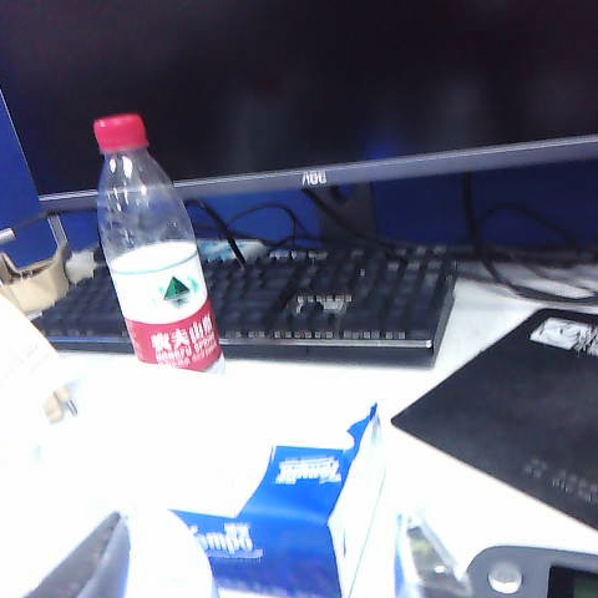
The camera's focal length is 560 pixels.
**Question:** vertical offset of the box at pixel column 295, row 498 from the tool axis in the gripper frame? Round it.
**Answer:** It's 14 centimeters down.

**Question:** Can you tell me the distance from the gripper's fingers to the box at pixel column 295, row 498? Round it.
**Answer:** 18 centimeters away.

